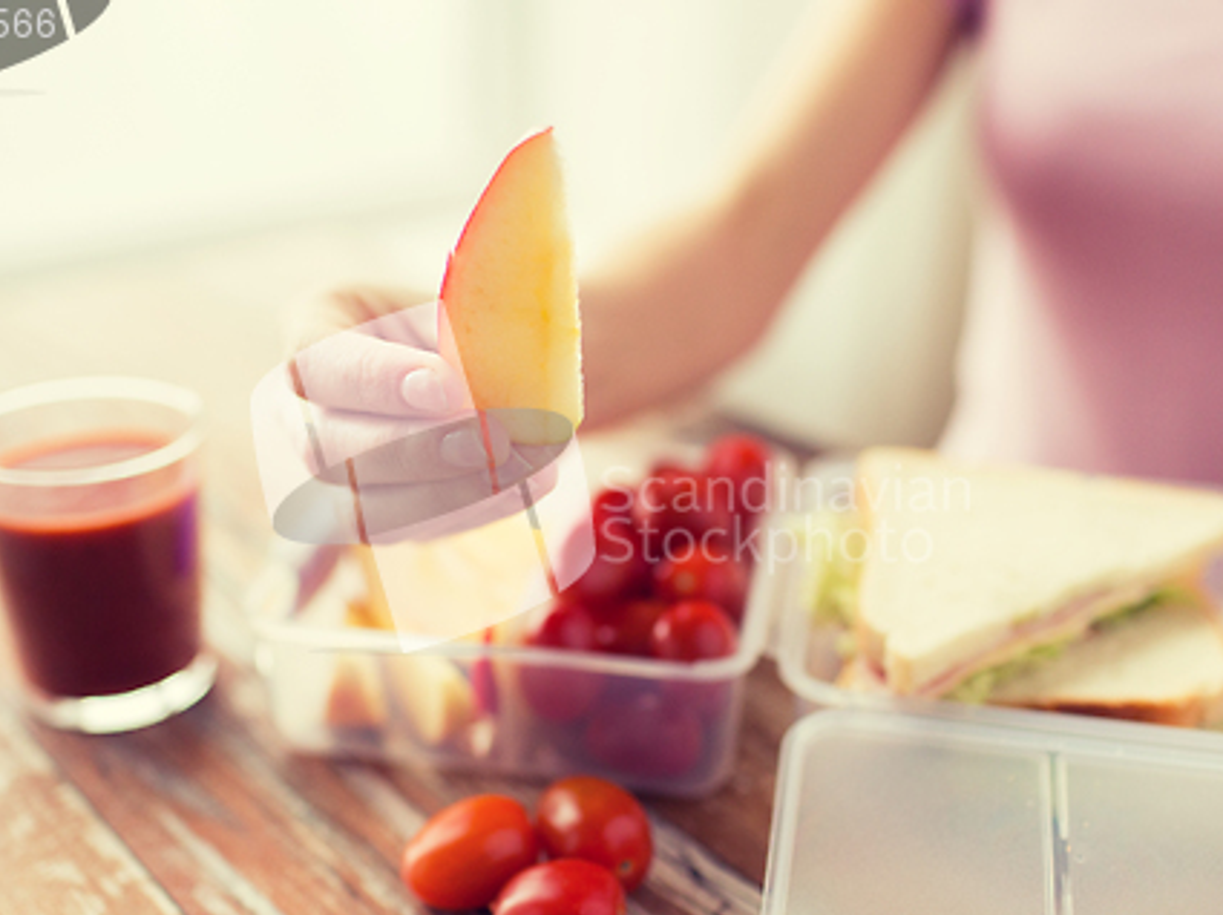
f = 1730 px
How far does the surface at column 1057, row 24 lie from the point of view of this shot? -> About 628 millimetres.
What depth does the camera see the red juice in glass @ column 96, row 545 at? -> About 475 millimetres.
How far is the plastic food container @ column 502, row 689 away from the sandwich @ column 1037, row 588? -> About 162 millimetres.
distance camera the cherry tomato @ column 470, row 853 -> About 425 millimetres.
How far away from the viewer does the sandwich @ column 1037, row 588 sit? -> About 508 millimetres.
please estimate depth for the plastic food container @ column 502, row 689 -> About 469 millimetres.
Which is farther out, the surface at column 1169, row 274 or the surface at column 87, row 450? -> The surface at column 1169, row 274.
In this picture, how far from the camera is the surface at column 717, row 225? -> About 645 millimetres.
